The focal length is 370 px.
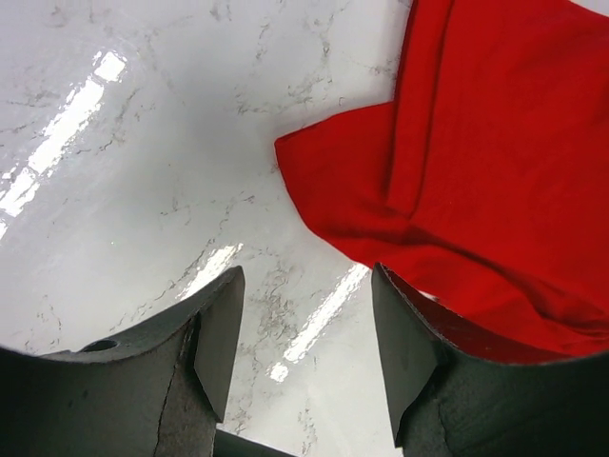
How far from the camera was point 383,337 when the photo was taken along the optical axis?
0.128 meters

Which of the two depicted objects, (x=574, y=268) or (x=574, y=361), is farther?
(x=574, y=268)

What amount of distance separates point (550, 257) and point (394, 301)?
18.9 cm

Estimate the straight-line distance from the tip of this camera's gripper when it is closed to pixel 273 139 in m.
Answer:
0.070

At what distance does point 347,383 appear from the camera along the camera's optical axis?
9.62 inches

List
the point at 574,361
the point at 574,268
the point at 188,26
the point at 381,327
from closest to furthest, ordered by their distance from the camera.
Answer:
the point at 574,361 < the point at 381,327 < the point at 188,26 < the point at 574,268

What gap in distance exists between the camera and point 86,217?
0.158 m

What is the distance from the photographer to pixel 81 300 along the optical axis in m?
0.167

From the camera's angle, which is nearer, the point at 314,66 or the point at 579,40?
the point at 314,66

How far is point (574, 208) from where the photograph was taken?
0.241m

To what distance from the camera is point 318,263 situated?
208 mm

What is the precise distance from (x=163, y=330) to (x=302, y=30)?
0.144 meters

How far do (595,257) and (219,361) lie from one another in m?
0.268

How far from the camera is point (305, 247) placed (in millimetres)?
202

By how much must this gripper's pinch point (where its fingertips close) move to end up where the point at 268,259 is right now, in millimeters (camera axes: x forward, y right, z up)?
(47, -20, 3)

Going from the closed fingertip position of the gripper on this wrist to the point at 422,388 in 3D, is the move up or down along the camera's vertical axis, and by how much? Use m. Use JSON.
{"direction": "down", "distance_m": 0.018}

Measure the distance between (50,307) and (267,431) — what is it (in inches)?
5.70

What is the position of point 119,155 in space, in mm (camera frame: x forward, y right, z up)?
(156, -80, 31)

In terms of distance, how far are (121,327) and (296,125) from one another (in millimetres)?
129

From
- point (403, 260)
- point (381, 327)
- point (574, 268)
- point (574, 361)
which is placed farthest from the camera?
point (574, 268)

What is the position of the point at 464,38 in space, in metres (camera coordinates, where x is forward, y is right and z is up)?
(0.196, 0.082, 0.101)

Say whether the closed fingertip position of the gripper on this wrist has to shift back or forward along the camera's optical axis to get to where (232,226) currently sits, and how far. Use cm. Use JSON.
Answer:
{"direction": "forward", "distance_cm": 3.5}

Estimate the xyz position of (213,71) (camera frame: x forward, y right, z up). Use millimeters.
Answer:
(160, -42, 68)

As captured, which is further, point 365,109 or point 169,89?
point 365,109

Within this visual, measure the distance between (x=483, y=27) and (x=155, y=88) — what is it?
6.70 inches

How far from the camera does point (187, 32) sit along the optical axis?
15.2cm

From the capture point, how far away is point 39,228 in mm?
153
